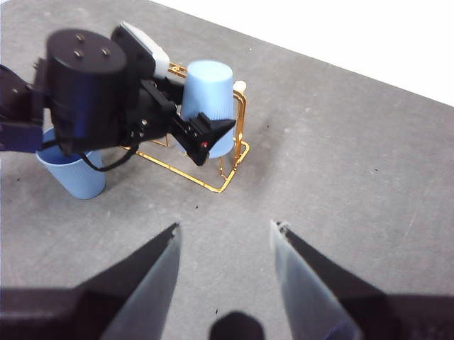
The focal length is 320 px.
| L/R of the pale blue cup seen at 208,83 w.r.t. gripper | Left |
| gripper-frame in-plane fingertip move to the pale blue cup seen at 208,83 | Left 2.4 cm, up 3.6 cm |
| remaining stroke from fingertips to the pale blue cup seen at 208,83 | 22.3 cm |
